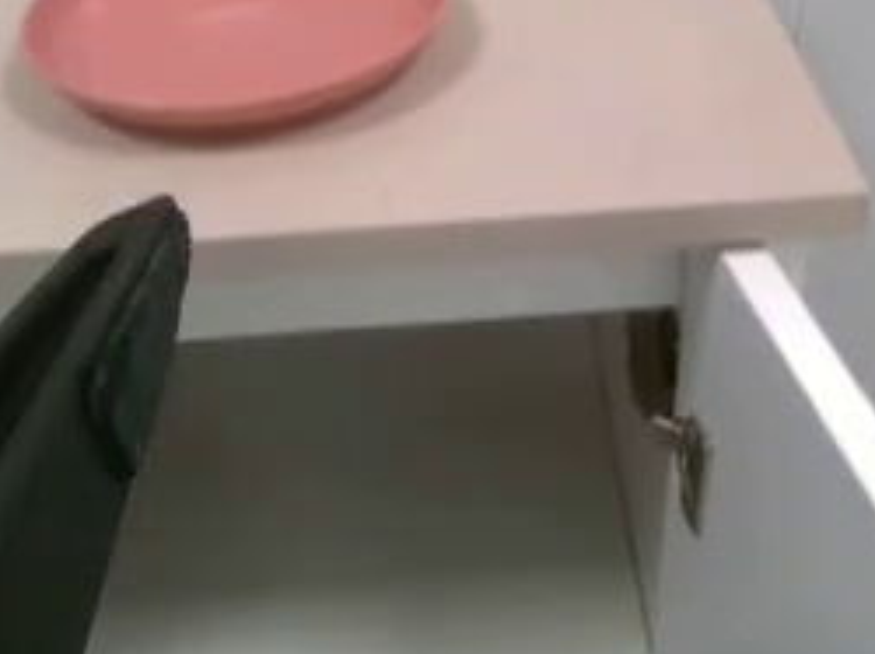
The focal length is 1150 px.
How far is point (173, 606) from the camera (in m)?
0.669
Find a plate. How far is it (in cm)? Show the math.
Pixel: (232, 22)
Endpoints: (22, 24), (435, 24)
Apparent size = 435 - 22 = 413 px
True size ≈ 16.2 cm
Depth = focal length × true size / apparent size = 1150 × 16.2 / 413 = 45.1 cm
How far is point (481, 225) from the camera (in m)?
0.370
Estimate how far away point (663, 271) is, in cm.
40.6
